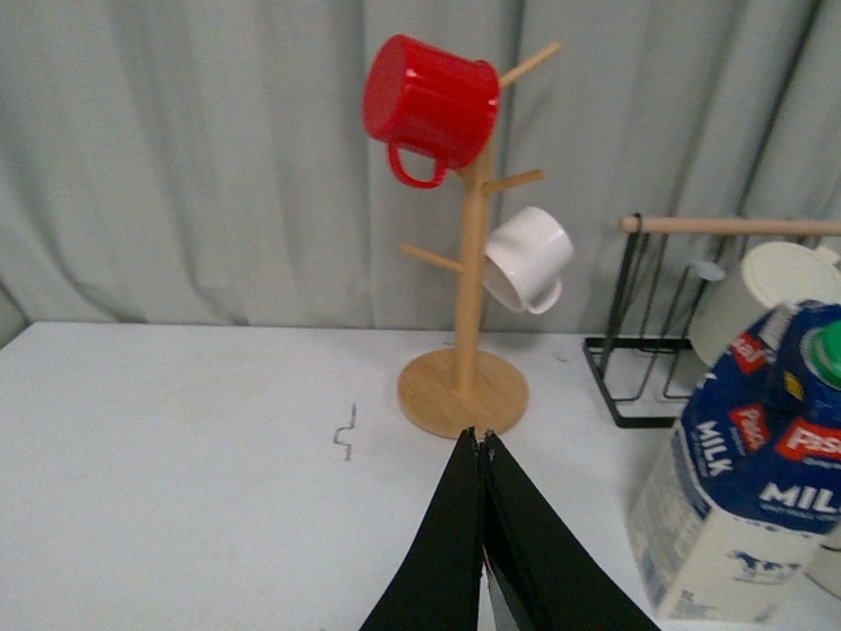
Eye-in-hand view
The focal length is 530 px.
(1) how far away is the cup seen at x=430, y=101 from the camera in this shot
Solution: 32.1 centimetres
(2) Can the hand, opened 7 centimetres, get around the cup seen at x=430, y=101? Return a boolean.
Solution: False
